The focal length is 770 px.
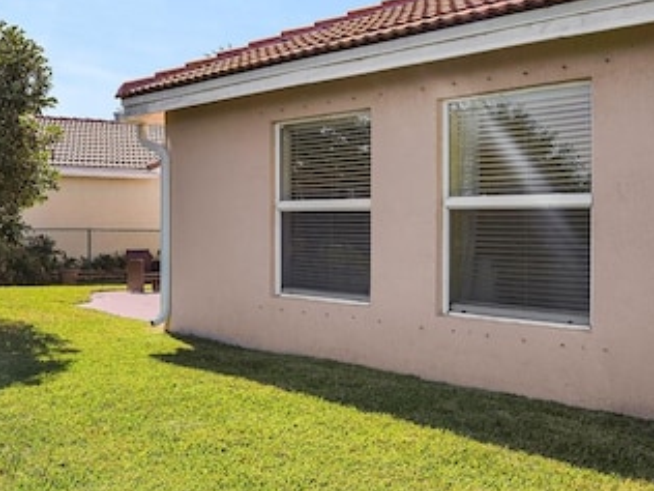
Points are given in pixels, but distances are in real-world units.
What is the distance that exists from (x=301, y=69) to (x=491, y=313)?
3.05m

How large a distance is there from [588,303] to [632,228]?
701 mm

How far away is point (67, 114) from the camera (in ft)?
90.0

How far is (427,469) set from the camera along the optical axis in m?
4.67

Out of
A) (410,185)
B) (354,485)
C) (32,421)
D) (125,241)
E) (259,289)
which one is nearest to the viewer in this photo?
(354,485)

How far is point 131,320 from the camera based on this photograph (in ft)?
38.4

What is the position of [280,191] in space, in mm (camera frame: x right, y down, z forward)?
(-529, -602, 8578)

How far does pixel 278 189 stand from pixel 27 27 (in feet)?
15.0

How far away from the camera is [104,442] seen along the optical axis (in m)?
5.19

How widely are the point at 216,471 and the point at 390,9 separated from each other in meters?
6.71

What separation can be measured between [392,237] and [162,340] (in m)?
3.57

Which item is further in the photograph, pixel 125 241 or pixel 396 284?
pixel 125 241

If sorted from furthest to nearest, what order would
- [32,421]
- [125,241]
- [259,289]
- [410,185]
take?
[125,241], [259,289], [410,185], [32,421]

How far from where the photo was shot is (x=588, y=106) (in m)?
6.16

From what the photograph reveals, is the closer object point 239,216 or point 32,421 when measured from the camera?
point 32,421

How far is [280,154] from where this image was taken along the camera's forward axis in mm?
8574

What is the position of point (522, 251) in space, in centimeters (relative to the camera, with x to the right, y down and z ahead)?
(161, 5, 664)

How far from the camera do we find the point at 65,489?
14.1ft

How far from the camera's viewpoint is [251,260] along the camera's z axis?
8886 mm

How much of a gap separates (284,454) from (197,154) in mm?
5375

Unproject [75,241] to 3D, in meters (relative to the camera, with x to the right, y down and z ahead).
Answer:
(-7.24, -0.12, 21.62)

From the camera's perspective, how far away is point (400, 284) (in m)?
7.38

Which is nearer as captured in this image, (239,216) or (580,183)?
(580,183)
